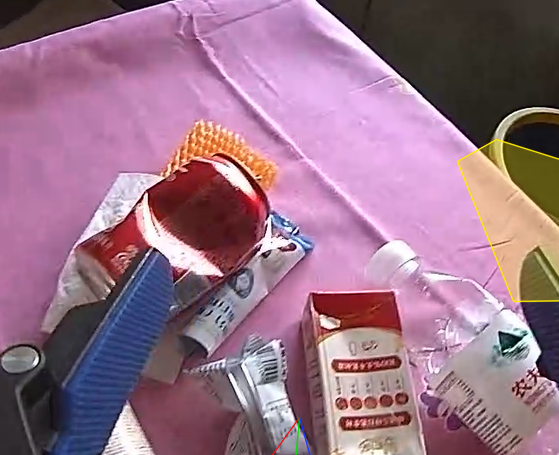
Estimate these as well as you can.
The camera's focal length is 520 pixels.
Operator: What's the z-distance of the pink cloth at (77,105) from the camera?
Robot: 42 centimetres
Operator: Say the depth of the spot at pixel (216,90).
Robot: 45 centimetres
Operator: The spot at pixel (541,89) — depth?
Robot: 80 centimetres
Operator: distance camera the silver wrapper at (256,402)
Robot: 26 centimetres
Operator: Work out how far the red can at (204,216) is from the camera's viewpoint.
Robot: 30 centimetres
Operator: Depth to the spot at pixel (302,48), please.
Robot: 50 centimetres
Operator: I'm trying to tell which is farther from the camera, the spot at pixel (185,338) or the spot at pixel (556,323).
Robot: the spot at pixel (185,338)
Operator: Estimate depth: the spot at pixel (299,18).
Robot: 52 centimetres
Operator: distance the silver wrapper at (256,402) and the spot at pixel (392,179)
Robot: 23 centimetres
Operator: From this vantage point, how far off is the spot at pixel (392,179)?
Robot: 42 centimetres
